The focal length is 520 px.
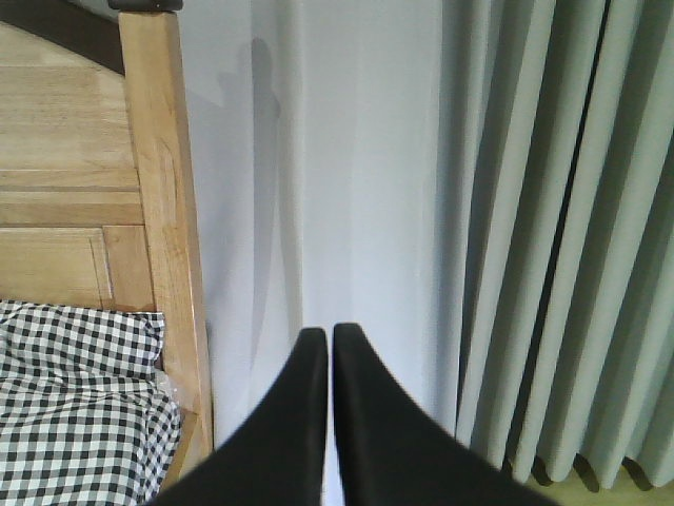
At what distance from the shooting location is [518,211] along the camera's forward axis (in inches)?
40.57

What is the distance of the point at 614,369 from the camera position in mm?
1158

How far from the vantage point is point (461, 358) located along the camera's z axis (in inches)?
41.45

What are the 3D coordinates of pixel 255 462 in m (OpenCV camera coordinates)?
(-0.009, 0.030, 0.069)

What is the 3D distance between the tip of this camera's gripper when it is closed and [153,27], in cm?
64.8

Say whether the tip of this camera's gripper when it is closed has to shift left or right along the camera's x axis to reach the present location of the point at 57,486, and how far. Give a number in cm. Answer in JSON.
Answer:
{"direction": "left", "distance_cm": 30.3}

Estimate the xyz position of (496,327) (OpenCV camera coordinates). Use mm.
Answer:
(354, 203, 1098)

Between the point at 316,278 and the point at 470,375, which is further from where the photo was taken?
the point at 470,375

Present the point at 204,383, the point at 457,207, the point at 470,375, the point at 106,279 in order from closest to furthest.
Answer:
the point at 106,279
the point at 204,383
the point at 457,207
the point at 470,375

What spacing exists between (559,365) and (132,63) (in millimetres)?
1046

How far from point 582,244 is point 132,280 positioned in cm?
80.1

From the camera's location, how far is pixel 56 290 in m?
0.795

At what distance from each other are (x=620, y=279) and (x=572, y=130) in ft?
1.096

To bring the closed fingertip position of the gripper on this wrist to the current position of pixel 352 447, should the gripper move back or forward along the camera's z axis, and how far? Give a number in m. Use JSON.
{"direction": "back", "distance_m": 0.042}

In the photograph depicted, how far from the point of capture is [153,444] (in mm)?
708

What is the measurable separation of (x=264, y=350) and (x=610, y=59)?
0.788 m

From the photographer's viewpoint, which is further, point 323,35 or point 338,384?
point 323,35

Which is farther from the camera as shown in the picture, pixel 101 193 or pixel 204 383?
pixel 204 383

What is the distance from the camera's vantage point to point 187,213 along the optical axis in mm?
777

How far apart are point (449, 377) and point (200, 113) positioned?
0.694 meters

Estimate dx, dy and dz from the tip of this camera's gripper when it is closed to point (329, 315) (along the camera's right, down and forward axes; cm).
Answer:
(0.4, 12.8, 84.8)

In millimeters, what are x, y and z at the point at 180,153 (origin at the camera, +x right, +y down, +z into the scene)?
(-207, -109, 740)

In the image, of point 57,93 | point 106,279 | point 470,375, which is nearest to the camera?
point 57,93

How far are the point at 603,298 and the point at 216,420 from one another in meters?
0.805

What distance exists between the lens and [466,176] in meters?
0.932

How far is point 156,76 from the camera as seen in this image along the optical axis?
2.247 ft

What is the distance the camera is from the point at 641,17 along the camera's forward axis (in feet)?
2.960
